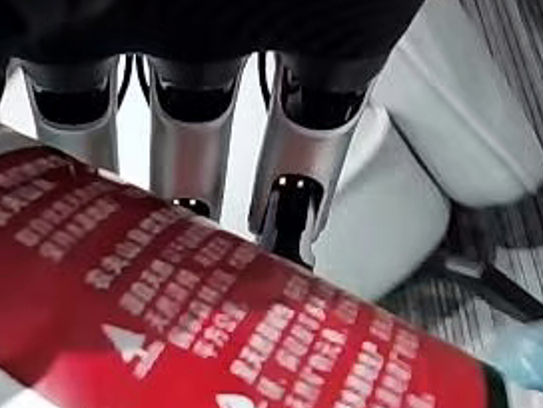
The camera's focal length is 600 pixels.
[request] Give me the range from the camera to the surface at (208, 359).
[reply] ~0.074 metres
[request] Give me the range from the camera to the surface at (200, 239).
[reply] ~0.089 metres
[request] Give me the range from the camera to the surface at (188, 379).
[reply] ~0.071 metres
